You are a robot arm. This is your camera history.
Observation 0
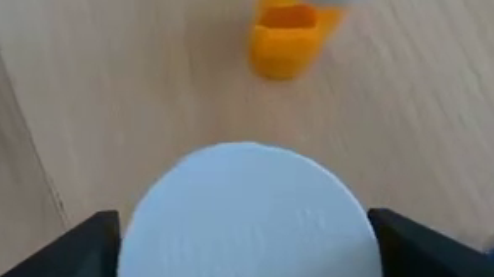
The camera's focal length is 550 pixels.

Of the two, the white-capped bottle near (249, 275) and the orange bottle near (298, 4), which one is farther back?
The orange bottle.
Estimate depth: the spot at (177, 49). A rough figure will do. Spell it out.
Seventeen centimetres.
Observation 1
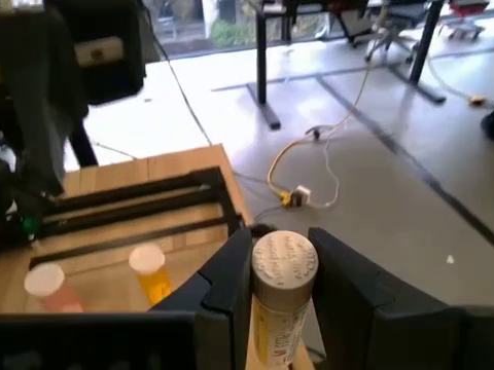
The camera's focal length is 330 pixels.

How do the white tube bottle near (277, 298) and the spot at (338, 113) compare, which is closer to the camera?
The white tube bottle near (277, 298).
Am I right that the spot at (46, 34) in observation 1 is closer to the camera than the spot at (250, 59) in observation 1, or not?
Yes.
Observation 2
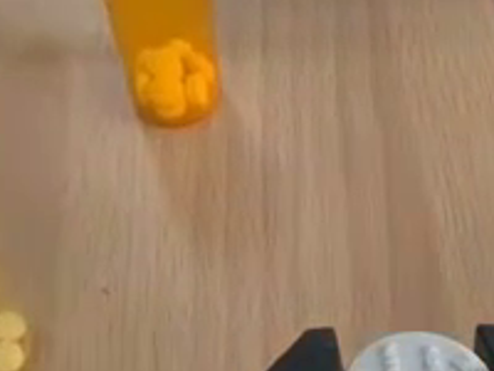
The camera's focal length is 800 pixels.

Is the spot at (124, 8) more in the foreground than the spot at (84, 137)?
Yes.
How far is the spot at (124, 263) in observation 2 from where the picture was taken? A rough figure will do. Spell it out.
Eighteen centimetres.
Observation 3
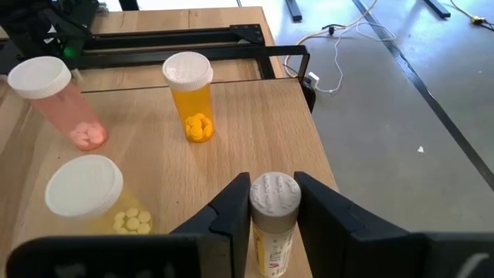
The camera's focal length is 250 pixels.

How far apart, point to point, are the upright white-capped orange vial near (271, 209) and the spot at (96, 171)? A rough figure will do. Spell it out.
Seven centimetres.
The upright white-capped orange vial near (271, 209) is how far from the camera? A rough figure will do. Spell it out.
Eight centimetres.
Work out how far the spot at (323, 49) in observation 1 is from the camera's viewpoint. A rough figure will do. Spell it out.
Three hundred fifty centimetres.
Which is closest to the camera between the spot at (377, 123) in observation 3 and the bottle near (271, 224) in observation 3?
The bottle near (271, 224) in observation 3.
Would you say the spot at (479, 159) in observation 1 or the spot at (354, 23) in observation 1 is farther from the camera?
The spot at (354, 23) in observation 1.
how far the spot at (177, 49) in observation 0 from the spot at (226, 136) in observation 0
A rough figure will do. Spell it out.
Three centimetres.
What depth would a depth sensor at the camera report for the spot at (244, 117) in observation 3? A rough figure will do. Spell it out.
Twenty centimetres.
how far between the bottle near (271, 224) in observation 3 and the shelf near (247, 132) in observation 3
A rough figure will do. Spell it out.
Eleven centimetres.
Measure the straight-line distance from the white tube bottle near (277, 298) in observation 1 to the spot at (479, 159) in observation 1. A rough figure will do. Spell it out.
Two hundred forty-six centimetres.
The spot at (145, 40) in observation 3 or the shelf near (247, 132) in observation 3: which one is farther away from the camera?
The spot at (145, 40) in observation 3.
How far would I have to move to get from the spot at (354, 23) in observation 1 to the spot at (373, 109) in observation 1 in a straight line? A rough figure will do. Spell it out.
One hundred forty-four centimetres.
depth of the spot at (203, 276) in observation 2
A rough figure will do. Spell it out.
Eighteen centimetres.
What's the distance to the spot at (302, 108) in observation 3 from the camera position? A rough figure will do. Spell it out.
Twenty-one centimetres.
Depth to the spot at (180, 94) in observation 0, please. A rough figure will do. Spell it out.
Sixteen centimetres.
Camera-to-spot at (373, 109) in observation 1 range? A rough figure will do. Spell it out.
Two hundred fifty-five centimetres.
